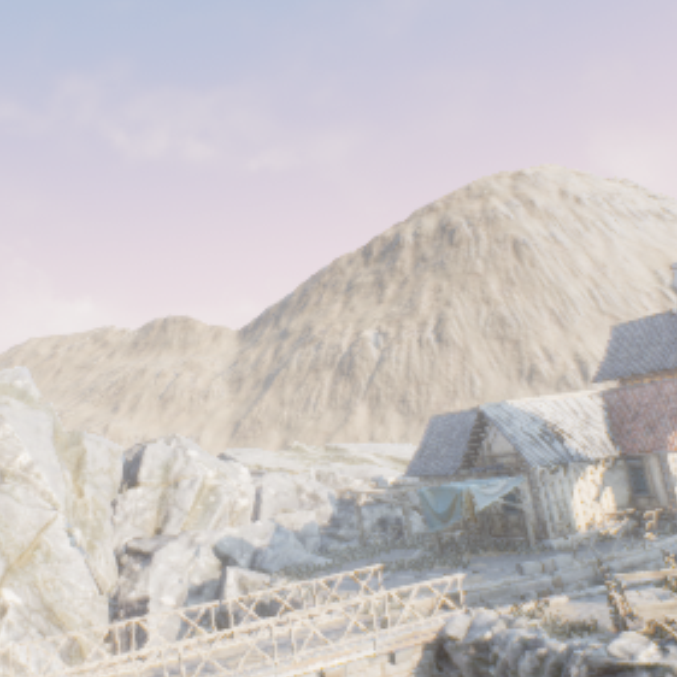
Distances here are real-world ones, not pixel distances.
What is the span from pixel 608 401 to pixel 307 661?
24.5m

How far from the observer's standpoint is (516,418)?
36924 millimetres

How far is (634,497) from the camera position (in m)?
37.1

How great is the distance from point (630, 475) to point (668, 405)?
3.59 m

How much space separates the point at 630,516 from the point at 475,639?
18.3 m

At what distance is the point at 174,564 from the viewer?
37013 mm

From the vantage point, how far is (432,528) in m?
35.2

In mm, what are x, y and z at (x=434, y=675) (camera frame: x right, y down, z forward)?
(2518, 9464, 22575)

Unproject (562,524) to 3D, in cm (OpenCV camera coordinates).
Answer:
(931, 793, 3500)

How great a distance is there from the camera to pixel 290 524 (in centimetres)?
4351

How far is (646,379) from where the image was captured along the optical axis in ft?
140

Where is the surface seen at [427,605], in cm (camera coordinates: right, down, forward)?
(274, 887, 2657)

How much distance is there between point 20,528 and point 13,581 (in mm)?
2621

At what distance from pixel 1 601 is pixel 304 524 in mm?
17391

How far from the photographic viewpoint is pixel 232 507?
4259cm

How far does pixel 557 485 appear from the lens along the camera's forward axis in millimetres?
35376

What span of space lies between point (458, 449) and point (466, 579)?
1139 centimetres

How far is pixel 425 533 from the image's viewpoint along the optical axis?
4247 centimetres
